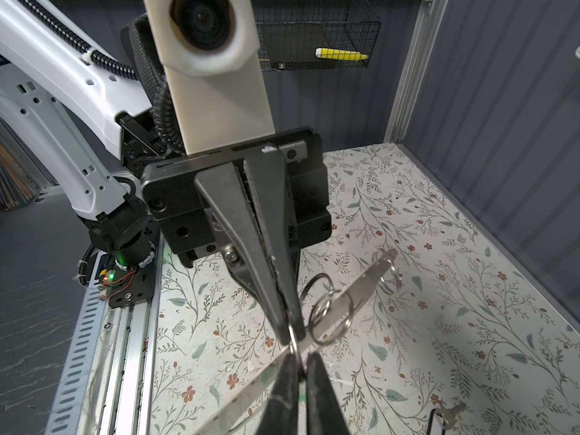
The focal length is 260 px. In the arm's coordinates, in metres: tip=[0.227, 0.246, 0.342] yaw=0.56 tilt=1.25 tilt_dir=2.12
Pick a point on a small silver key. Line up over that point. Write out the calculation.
Small silver key: pixel (446, 420)
Where the gripper would land: below the picture
Error right in the picture ≈ 0.223 m
Error up in the picture ≈ 0.035 m
Picture right, in the arm's axes = (cos(yaw), sin(yaw)) = (cos(0.56), sin(0.56)) = (0.847, 0.531)
Picture up, in the arm's axes = (-sin(yaw), cos(yaw)) = (-0.531, 0.847)
Move = error right · picture right + error up · picture up = 0.223 · (0.847, 0.531) + 0.035 · (-0.531, 0.847) = (0.170, 0.148) m
New position = tip + move = (0.227, 0.246) + (0.170, 0.148) = (0.397, 0.394) m
Length of the move = √(0.170² + 0.148²) = 0.225 m
Lined up to begin with (within 0.02 m)? 0.225 ≥ 0.02, so no
